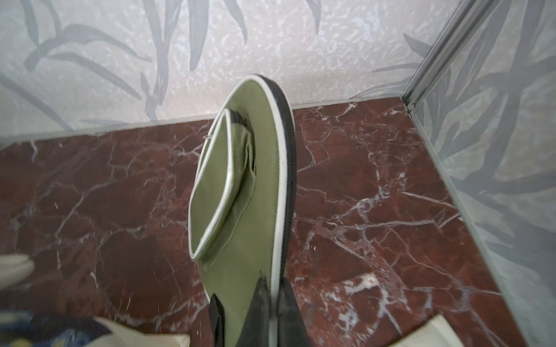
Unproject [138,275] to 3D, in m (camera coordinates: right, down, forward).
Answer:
(-0.208, 0.147, 0.305)

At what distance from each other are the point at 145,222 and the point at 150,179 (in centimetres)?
8.0

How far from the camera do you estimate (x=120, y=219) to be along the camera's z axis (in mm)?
346

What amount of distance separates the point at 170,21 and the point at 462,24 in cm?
48.2

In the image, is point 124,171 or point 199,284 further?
point 124,171

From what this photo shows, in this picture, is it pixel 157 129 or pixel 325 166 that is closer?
pixel 325 166

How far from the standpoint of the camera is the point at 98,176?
387 millimetres

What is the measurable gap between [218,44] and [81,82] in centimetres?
27.8

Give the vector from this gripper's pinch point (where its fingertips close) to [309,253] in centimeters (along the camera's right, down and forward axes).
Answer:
(5.9, 6.5, 21.0)

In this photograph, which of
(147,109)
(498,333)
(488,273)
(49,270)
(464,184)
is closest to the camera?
(498,333)

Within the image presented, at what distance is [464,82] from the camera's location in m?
0.353

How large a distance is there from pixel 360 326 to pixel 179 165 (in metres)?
0.389

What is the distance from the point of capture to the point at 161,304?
0.286 meters

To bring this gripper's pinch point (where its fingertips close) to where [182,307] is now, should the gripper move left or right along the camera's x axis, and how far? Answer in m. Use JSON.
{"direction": "left", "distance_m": 0.131}

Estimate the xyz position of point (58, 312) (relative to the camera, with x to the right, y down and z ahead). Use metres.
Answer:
(-0.316, 0.191, 0.289)

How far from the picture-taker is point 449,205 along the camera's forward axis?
32.6 centimetres

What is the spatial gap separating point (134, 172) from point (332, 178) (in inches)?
15.11

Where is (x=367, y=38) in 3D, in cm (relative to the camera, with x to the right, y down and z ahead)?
(17.6, -23.4, 35.7)

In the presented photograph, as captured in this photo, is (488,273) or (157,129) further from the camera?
(157,129)

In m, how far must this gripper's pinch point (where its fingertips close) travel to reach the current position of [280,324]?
0.028

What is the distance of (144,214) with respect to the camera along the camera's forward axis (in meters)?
0.347

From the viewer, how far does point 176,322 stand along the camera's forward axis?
27.7 cm

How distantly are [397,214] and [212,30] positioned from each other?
16.49 inches

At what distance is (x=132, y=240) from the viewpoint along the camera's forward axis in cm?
32.9

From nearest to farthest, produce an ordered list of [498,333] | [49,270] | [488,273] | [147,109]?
[498,333], [488,273], [49,270], [147,109]

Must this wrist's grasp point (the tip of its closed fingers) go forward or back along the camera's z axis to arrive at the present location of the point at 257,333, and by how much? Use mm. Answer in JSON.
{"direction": "back", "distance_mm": 33}

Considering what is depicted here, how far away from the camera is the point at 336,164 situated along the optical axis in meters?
0.368
